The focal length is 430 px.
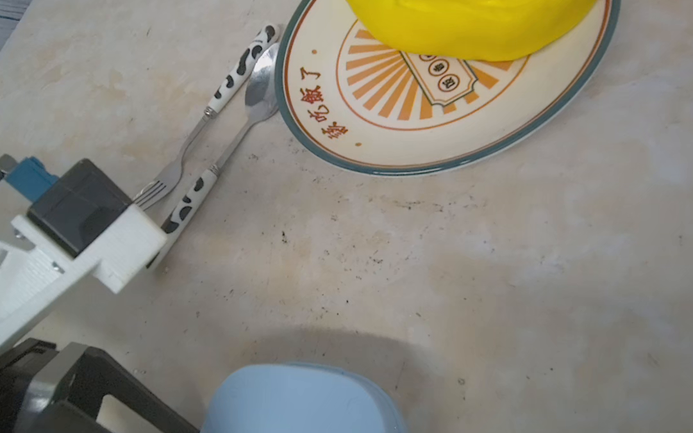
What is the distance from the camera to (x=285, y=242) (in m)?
0.25

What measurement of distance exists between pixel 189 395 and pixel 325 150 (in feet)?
0.49

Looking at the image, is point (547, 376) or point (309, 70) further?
point (309, 70)

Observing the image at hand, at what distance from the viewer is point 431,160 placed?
22.6 cm

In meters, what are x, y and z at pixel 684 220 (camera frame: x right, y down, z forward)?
(0.143, 0.002, 0.192)

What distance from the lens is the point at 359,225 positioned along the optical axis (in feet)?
0.80

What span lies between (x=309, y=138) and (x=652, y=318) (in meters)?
0.18

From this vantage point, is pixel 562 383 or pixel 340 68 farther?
pixel 340 68

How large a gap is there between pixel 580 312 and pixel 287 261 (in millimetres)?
148

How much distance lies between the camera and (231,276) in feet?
0.84

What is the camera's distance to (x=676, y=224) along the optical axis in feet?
0.63

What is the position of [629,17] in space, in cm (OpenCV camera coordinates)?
(15.0, -9.9, 24.1)

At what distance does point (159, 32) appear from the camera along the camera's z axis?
0.40m

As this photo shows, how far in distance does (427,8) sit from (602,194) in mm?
120

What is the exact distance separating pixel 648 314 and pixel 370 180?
142mm

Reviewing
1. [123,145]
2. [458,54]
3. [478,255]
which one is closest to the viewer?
[478,255]

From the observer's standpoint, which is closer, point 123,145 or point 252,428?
point 252,428

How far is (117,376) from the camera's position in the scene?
7.38 inches

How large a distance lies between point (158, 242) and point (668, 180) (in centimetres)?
21.9

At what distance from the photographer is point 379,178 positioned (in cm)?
25.1

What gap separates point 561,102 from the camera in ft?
0.69

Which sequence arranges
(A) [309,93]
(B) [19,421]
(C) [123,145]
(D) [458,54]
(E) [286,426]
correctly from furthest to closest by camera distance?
(C) [123,145] → (A) [309,93] → (D) [458,54] → (E) [286,426] → (B) [19,421]

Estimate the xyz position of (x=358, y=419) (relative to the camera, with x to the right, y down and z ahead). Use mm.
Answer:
(4, 73, 165)
